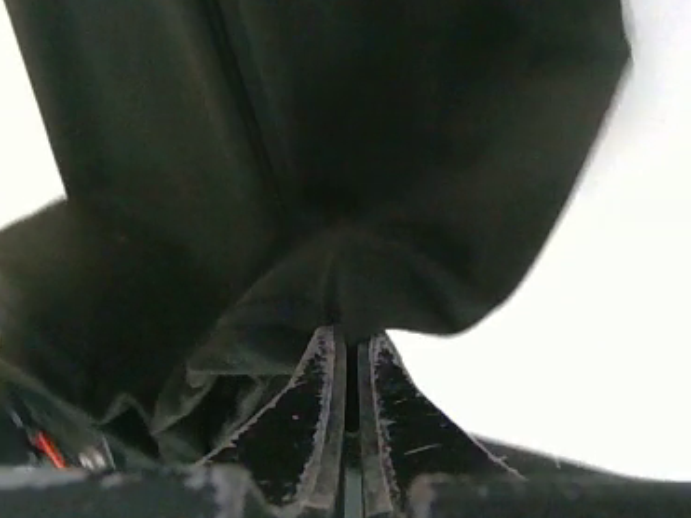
Estimate depth: the spot at (x=488, y=369). (in mm) Reply in plain English.
Measured from the camera, the spot at (x=488, y=369) is 253 mm away.
From where this photo was taken, how far away is the spot at (x=513, y=88)? (in mm) Reply in plain English.
The depth of the spot at (x=513, y=88) is 195 mm.
I'm wondering how far the spot at (x=470, y=449) is from the spot at (x=4, y=133). (in mm) Reply in plain English.
A straight line from the spot at (x=4, y=133) to the spot at (x=470, y=449) would be 332 mm long.
From where this photo was taken, how far away is the spot at (x=43, y=41)? (in mm) Reply in plain English.
The spot at (x=43, y=41) has a depth from the camera of 292 mm.
Now find how far the spot at (x=43, y=41) is from the spot at (x=488, y=369). (in mm) Reply in plain English.
The distance separating the spot at (x=488, y=369) and the spot at (x=43, y=41) is roughly 215 mm.
What's the depth to the spot at (x=591, y=204)? (in mm) Reply in plain English.
From the viewpoint of this photo, the spot at (x=591, y=204) is 206 mm away.
I want to know how far the spot at (x=470, y=449) is from the camera. (in mm) Reply in plain English.
From where the picture was taken, the spot at (x=470, y=449) is about 87 mm away.
